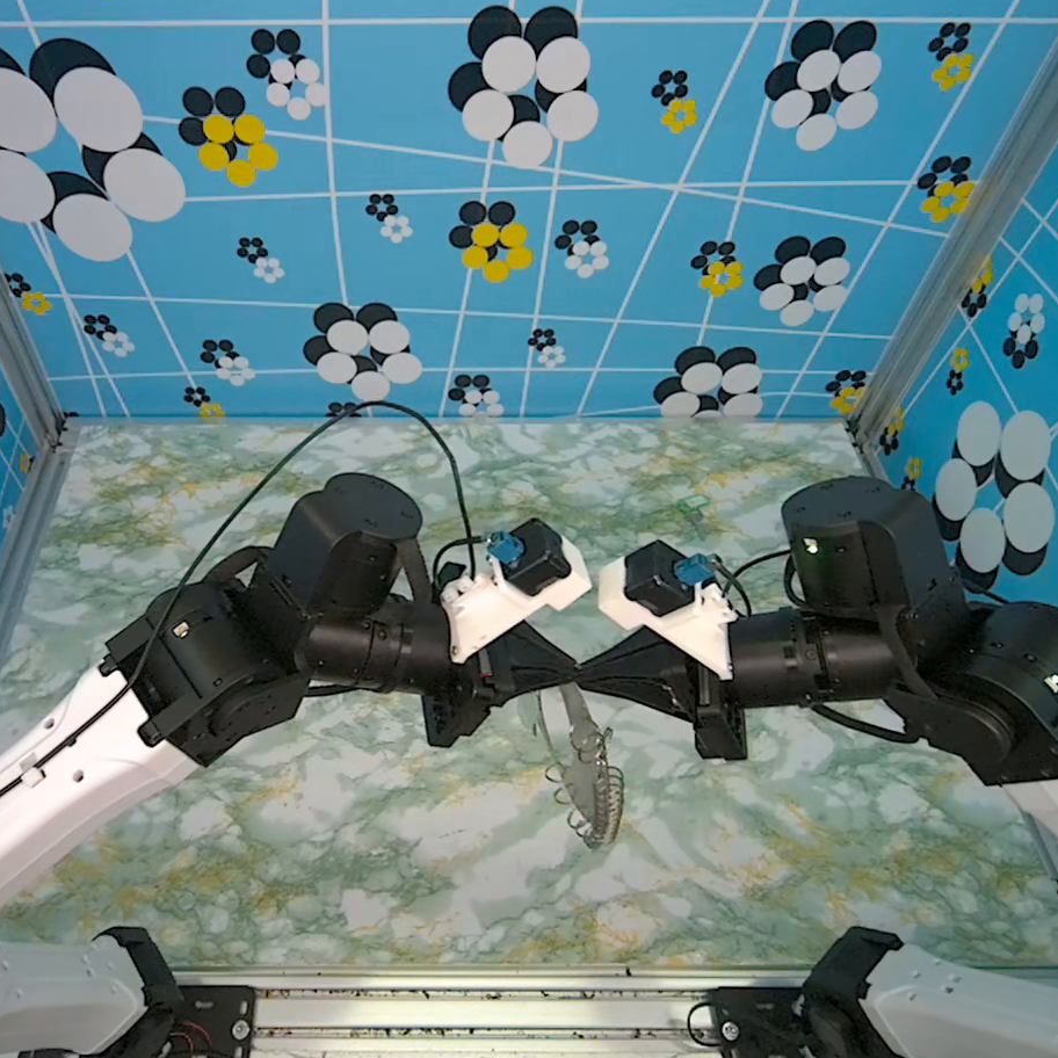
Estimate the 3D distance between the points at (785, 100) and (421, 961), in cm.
94.2
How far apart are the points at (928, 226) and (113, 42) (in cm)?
94.1
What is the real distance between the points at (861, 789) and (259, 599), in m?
0.74
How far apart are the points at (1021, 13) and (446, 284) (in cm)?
64.1
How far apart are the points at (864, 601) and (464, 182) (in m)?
0.70
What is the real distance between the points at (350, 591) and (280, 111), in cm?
67.3
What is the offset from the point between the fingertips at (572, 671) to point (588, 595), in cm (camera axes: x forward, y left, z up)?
-8.5, 0.7, 6.0
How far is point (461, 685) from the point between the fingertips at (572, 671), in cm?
10.8
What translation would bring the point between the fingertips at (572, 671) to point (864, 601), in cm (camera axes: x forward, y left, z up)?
-11.7, -13.2, 6.0
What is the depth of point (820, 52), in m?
0.87
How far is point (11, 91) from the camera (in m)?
0.90
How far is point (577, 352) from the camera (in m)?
1.17
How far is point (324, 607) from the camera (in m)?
0.46
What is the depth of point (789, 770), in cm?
90.4
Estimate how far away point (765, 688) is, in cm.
49.9
